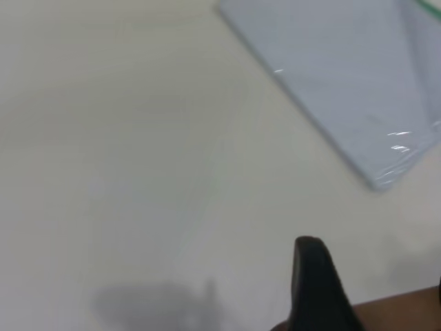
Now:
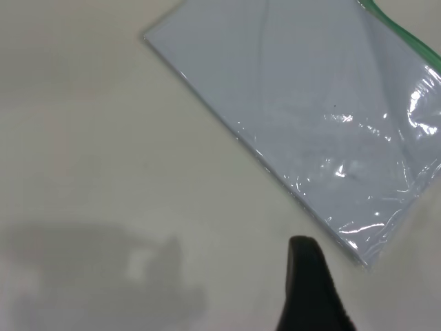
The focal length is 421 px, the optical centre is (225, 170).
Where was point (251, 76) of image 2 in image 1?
[293, 39]
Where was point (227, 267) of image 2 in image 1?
[261, 179]
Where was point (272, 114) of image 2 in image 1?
[309, 68]
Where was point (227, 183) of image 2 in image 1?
[267, 117]
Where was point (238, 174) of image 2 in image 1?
[277, 111]
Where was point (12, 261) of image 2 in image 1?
[107, 152]
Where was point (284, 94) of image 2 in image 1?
[320, 53]
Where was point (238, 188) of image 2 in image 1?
[276, 122]
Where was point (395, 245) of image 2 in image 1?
[410, 179]
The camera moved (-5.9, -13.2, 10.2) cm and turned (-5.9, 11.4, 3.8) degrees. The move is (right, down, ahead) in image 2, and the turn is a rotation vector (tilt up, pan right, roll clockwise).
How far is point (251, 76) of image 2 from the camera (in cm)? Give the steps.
Same point in image 1: (293, 39)
Lens distortion: small
With the camera's turn undone = (293, 39) rotated by (5.9, -11.4, -3.8) degrees = (199, -10)
Parallax in y = -10 - 76 = -86 px
Pixels from centre = -10 - 170 = -180 px
Depth = (focal length * move down - pixels from centre * move ahead) / parallax = (421 * (-13.2) - (-180) * 10.2) / (-86) = (-5557.2 - (-1836)) / (-86) = -3721.2 / (-86) = 43.3 cm
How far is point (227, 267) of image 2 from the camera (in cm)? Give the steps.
Same point in image 1: (261, 179)
Lens distortion: small
With the camera's turn undone = (261, 179) rotated by (5.9, -11.4, -3.8) degrees = (176, 136)
Parallax in y = 136 - 267 = -131 px
Pixels from centre = 136 - 170 = -34 px
Depth = (focal length * move down - pixels from centre * move ahead) / parallax = (421 * (-13.2) - (-34) * 10.2) / (-131) = (-5557.2 - (-346.8)) / (-131) = -5210.4 / (-131) = 39.8 cm
